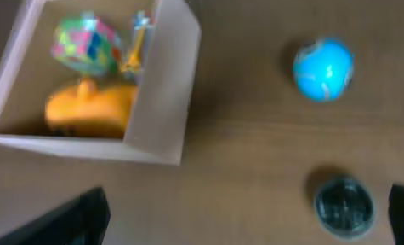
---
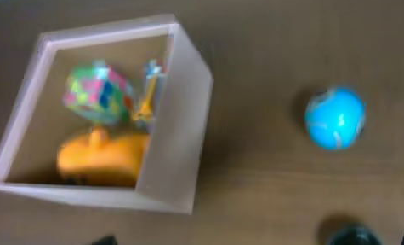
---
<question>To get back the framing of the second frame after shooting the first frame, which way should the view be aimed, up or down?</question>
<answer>Up</answer>
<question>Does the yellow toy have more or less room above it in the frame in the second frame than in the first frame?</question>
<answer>More</answer>
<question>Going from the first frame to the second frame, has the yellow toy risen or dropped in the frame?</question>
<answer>Dropped</answer>
